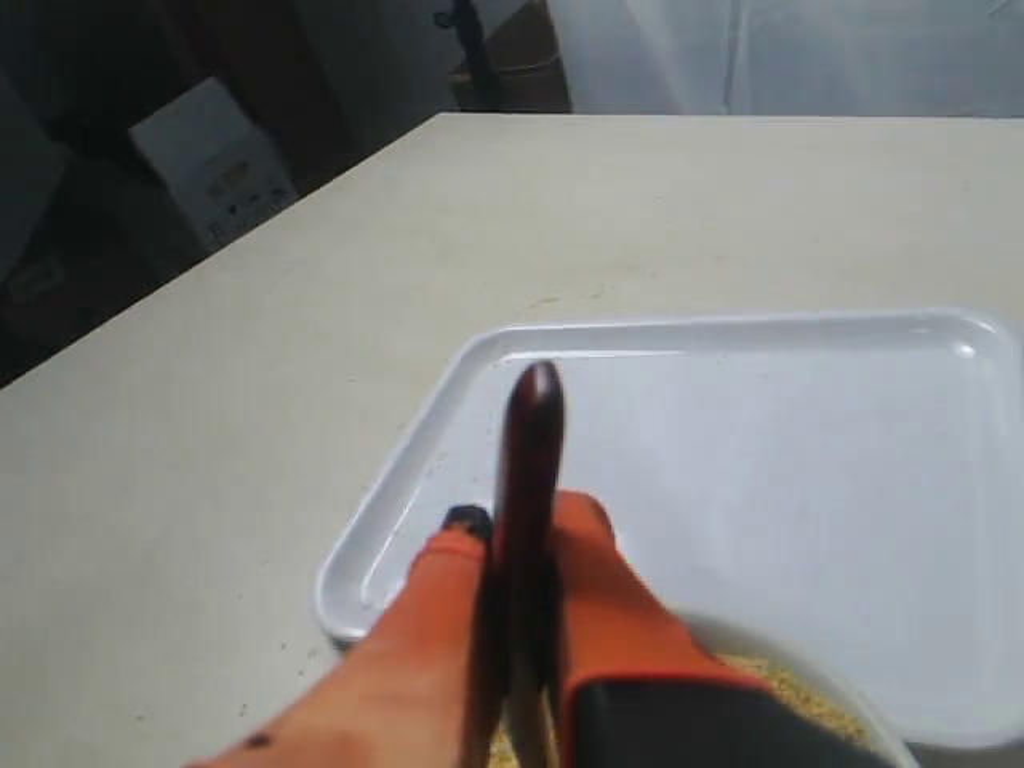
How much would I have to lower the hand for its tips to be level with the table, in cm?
The drop is 14.5 centimeters.
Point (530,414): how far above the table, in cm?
Its height is 18.5 centimeters.
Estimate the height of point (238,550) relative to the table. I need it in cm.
It's 0.0 centimeters up.
